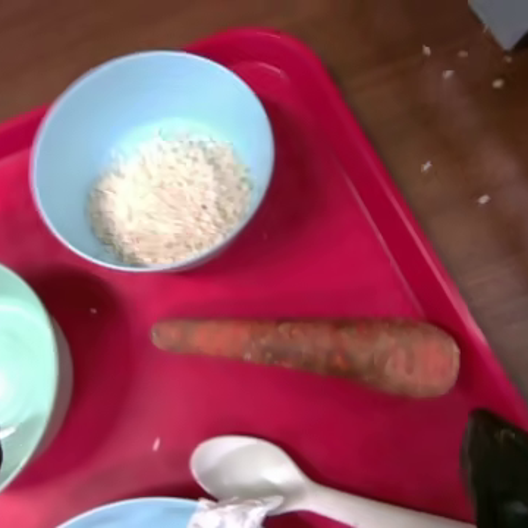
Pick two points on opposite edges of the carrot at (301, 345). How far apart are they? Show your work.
Physical span ~ 14.5 cm
Edges: (151, 328), (460, 364)
Span in pixels = sqrt((460 - 151)**2 + (364 - 328)**2) = 311 px
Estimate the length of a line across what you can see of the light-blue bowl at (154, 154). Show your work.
Physical span ~ 12.0 cm
Edges: (33, 161), (272, 161)
Span in pixels = 272 - 33 = 239 px
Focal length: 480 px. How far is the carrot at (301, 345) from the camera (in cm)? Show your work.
Depth = focal length * physical span / span in pixels = 480 * 14.5 / 311 = 22.4 cm
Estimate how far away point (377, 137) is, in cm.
27.9
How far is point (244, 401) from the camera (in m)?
0.24
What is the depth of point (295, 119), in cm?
28.4
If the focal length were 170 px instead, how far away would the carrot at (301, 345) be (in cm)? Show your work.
Depth = focal length * physical span / span in pixels = 170 * 14.5 / 311 = 7.9 cm
